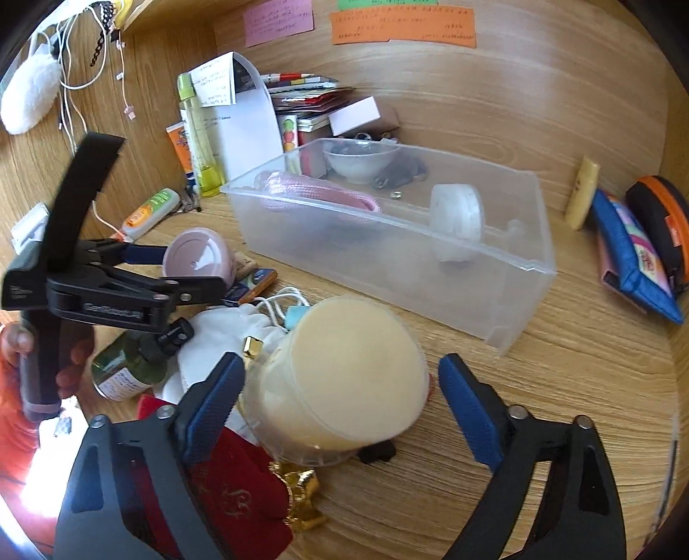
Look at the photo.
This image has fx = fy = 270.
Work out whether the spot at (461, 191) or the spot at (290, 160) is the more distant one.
spot at (290, 160)
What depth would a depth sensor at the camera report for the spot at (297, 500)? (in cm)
9.4
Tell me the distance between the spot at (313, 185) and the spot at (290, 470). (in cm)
19.3
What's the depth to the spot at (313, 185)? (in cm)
20.0
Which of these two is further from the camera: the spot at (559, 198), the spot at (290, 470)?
spot at (559, 198)
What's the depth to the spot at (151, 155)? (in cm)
33.6
